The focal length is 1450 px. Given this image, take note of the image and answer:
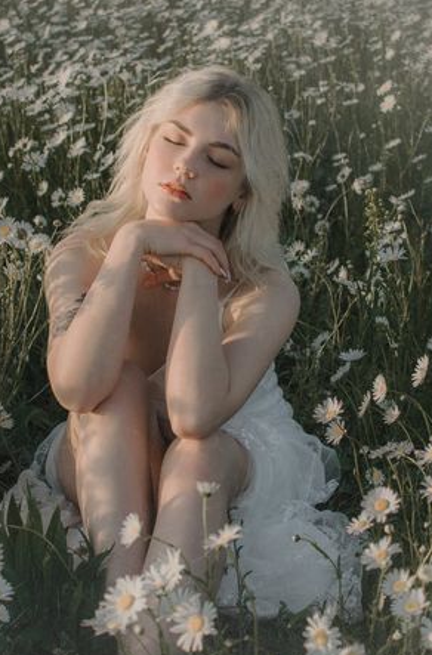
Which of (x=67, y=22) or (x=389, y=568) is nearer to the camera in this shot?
(x=389, y=568)

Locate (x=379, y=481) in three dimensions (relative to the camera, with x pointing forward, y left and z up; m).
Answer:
(2.63, -0.30, -0.28)

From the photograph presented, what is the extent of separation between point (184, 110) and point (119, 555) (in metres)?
0.94

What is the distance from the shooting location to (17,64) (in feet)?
16.2

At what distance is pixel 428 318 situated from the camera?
358 cm

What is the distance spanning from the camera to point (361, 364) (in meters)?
3.50

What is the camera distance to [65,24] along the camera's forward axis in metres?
5.45

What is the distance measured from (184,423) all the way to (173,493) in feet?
0.50

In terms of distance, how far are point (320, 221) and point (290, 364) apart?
1.37ft

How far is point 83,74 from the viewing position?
184 inches

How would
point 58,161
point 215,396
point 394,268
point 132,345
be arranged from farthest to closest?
point 58,161
point 394,268
point 132,345
point 215,396

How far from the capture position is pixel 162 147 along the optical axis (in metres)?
2.83

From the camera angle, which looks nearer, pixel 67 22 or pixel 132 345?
pixel 132 345

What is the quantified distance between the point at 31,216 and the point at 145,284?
4.27 ft

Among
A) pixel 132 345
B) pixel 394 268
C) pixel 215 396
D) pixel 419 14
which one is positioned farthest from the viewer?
pixel 419 14

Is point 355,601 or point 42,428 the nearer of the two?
point 355,601

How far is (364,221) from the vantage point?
4076 millimetres

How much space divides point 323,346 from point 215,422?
1035mm

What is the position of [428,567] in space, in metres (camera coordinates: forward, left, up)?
(1.94, -0.28, -0.32)

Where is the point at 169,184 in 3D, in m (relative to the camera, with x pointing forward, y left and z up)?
(2.81, 0.09, 0.28)

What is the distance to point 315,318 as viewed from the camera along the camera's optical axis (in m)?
3.71

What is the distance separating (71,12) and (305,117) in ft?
3.74

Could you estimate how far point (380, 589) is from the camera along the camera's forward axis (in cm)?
207
